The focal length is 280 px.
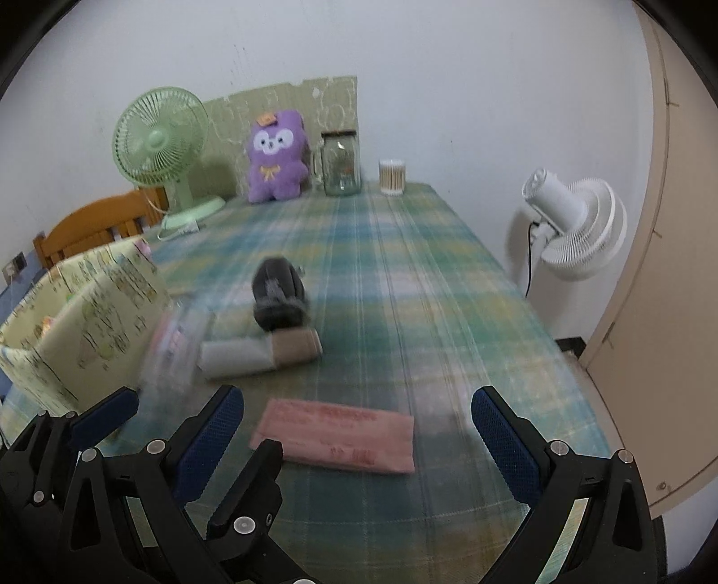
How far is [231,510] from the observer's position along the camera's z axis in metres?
0.062

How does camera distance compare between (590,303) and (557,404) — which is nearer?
(557,404)

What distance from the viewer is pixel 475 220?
69.7 centimetres

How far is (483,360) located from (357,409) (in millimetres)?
103

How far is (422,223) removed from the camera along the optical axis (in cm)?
40.9

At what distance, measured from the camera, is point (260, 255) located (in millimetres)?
350

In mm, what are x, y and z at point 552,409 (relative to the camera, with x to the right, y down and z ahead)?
(139, 71, 151)

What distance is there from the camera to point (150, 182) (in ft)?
1.357

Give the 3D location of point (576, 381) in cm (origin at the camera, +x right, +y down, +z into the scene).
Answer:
(17.6, 5.7, 16.5)

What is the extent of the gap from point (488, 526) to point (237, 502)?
126mm

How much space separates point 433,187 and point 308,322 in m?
0.571

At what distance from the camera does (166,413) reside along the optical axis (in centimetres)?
16.3

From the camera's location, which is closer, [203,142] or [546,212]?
[203,142]

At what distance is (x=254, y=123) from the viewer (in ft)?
1.746

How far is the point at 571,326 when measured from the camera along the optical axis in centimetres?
96.6

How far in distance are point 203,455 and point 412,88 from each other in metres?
0.724

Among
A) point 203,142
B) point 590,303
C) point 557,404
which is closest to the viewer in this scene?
point 557,404

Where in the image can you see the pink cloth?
[334, 436]
